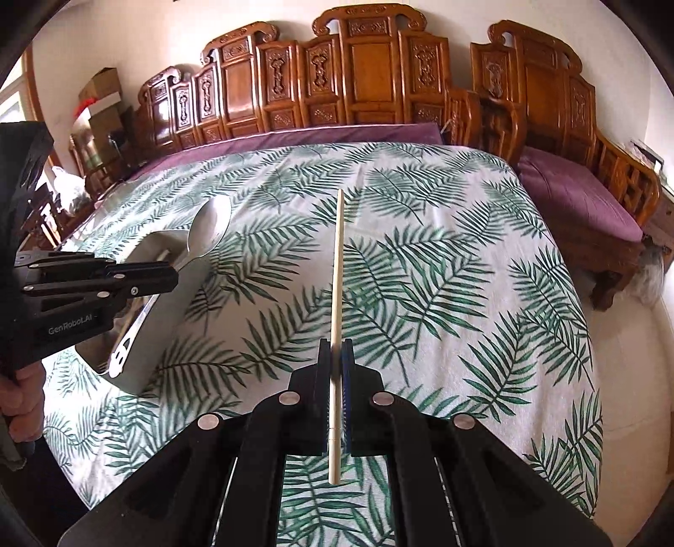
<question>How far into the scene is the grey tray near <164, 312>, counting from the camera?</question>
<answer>It's roughly 0.233 m from the lens.</answer>
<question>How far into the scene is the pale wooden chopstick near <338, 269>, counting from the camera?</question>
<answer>It's roughly 0.153 m from the lens.</answer>
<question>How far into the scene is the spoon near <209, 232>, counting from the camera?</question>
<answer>It's roughly 0.178 m from the lens.</answer>
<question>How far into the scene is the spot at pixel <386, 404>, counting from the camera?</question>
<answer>It's roughly 0.073 m from the lens.</answer>
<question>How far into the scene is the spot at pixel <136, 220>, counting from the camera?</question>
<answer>It's roughly 0.473 m from the lens.</answer>
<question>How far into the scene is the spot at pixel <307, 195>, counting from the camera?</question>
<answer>It's roughly 0.396 m from the lens.</answer>
